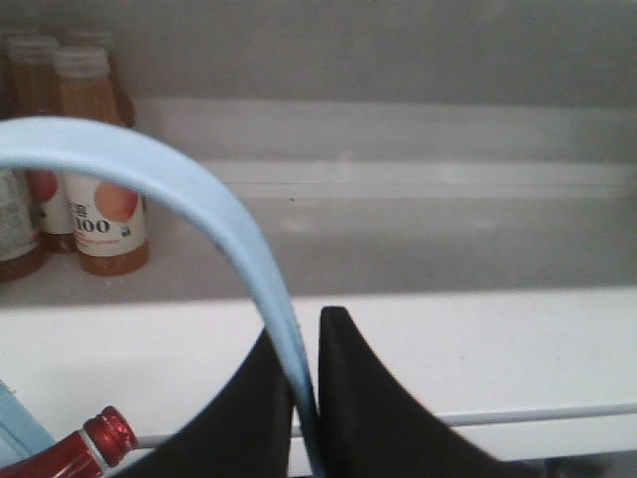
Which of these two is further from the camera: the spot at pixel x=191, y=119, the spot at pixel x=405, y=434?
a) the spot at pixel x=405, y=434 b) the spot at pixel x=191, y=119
b) the spot at pixel x=191, y=119

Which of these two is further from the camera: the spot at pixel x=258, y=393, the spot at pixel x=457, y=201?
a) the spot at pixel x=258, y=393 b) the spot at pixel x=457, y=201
b) the spot at pixel x=457, y=201

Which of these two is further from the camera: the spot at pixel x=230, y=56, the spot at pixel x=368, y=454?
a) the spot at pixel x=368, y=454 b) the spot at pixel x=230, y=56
b) the spot at pixel x=230, y=56

